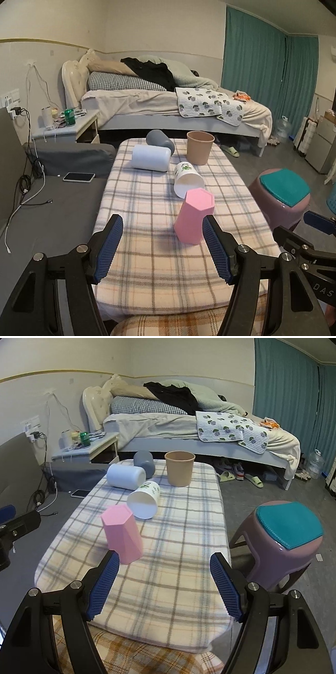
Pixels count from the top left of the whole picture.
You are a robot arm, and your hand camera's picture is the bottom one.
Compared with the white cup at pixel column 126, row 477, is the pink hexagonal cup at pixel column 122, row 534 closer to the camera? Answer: yes
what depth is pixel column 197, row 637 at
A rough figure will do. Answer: ~17 cm
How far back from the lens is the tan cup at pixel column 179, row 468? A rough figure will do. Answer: ~44 cm
